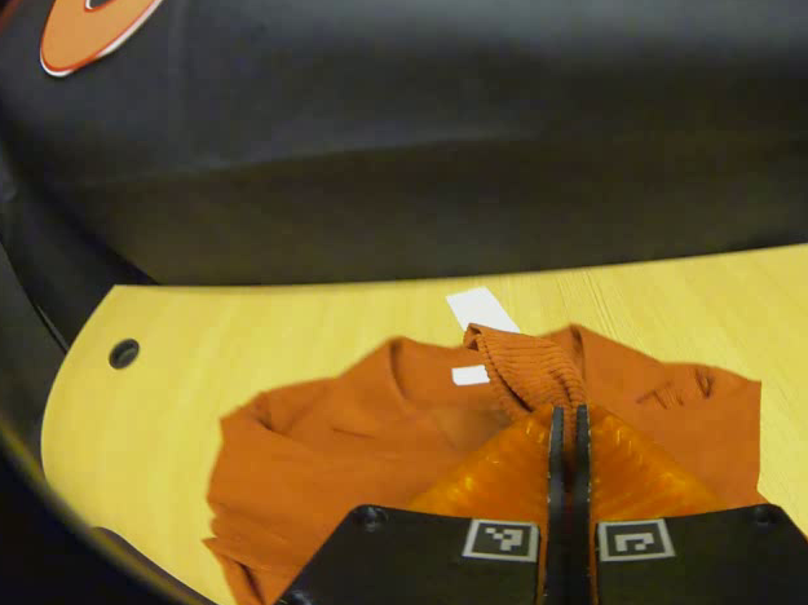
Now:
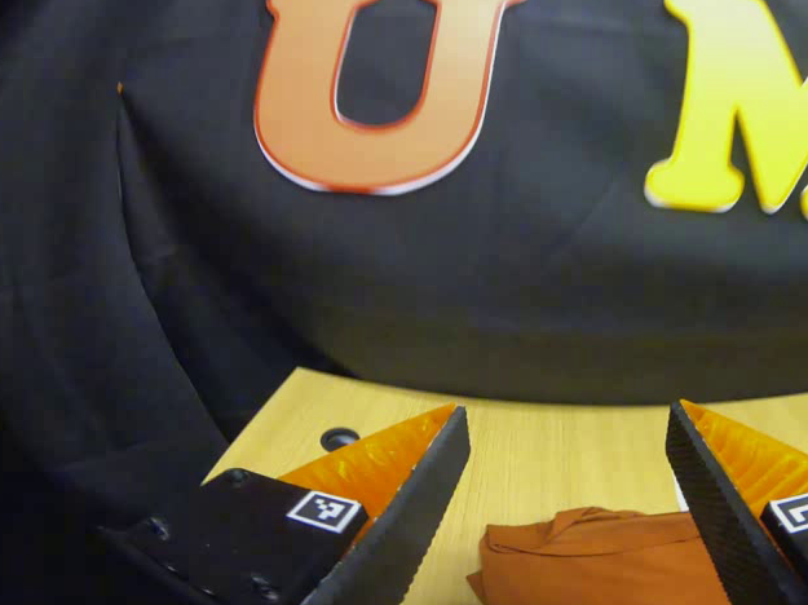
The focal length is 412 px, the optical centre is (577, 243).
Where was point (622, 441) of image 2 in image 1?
[418, 321]
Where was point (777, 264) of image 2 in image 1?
[577, 26]
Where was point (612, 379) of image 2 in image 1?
[383, 237]
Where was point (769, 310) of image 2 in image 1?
[591, 111]
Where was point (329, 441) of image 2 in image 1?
[118, 358]
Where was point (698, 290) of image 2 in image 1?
[454, 78]
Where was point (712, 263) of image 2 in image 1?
[466, 35]
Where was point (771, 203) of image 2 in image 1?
out of view
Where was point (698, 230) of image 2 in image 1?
out of view
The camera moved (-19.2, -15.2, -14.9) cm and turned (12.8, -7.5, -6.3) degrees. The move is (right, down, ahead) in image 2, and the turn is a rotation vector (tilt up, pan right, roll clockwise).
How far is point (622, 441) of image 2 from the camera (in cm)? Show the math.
In image 1: (418, 321)
Lens distortion: too large to triangulate
Estimated depth ≈ 52.8 cm
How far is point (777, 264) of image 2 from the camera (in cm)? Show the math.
In image 1: (577, 26)
Lens distortion: too large to triangulate
Estimated depth ≈ 48.3 cm
